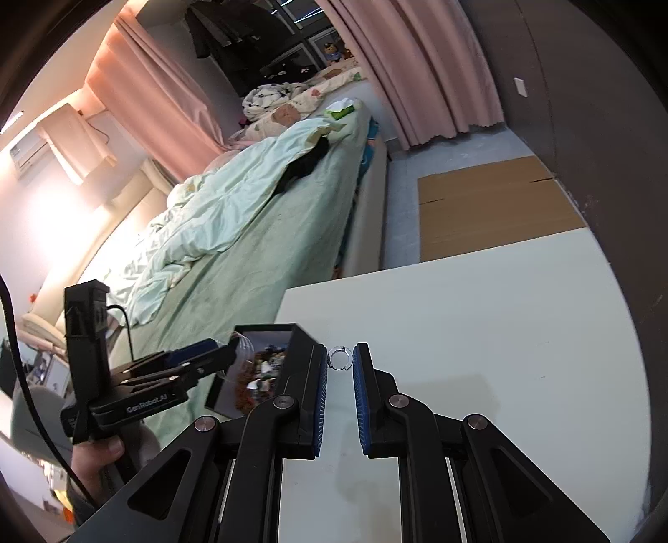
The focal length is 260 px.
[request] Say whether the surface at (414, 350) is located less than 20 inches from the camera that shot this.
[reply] Yes.
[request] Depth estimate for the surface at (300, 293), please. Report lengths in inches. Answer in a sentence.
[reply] The camera is 14.7 inches from the surface at (300, 293).
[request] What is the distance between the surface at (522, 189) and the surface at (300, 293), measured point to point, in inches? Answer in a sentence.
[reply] I'd say 39.7 inches.
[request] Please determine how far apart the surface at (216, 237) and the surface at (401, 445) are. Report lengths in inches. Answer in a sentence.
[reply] That's roughly 30.1 inches.
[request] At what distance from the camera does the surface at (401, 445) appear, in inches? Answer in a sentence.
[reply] I'd estimate 2.4 inches.
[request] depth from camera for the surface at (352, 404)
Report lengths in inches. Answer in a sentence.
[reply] Its depth is about 9.2 inches.
